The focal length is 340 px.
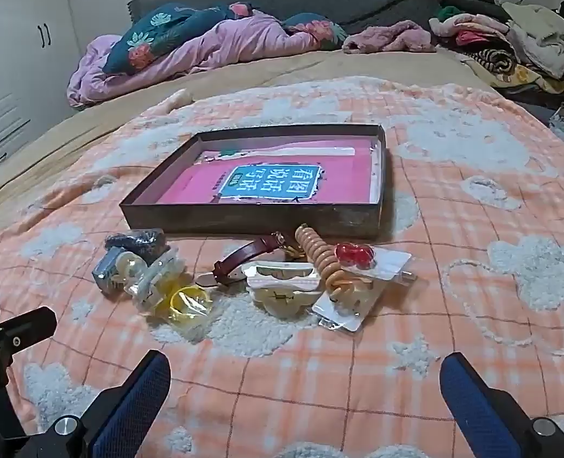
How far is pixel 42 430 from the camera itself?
218mm

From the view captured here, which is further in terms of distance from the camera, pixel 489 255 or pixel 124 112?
pixel 124 112

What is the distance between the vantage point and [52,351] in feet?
0.884

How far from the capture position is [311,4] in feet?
5.795

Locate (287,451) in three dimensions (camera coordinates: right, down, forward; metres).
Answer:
(0.001, 0.143, 0.182)

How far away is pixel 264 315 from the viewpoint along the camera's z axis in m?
0.272

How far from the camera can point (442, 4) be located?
1.471 metres

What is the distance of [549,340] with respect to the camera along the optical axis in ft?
0.643

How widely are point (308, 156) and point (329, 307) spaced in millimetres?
282

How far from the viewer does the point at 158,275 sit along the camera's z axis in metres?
0.283

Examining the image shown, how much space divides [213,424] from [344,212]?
0.212 m

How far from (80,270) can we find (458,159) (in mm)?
526

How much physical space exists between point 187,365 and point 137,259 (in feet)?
0.400

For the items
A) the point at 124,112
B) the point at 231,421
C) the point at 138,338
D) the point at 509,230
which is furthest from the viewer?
the point at 124,112

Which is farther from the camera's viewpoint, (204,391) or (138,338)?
(138,338)

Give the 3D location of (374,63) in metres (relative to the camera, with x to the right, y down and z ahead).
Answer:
(0.326, -0.619, 1.094)

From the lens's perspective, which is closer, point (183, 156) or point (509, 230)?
point (509, 230)

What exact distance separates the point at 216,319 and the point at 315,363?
0.096 m

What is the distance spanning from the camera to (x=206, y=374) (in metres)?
0.232

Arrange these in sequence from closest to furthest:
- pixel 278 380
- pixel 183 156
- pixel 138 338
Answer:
1. pixel 278 380
2. pixel 138 338
3. pixel 183 156

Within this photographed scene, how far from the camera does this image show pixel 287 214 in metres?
0.322

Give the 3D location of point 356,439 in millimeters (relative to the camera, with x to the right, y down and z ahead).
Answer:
(47, 134, 179)

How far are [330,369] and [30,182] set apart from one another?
3.038 feet
